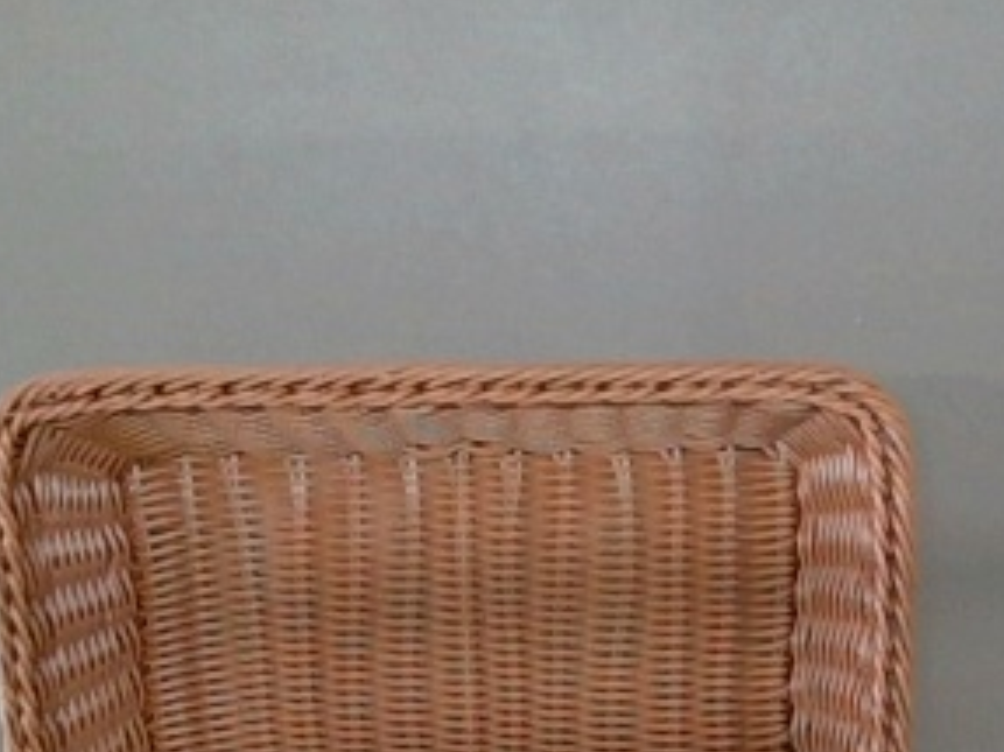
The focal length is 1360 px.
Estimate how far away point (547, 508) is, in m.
0.54
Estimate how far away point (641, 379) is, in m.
0.48
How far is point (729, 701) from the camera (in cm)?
56.1
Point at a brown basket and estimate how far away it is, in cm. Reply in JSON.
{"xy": [414, 676], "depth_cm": 56.0}
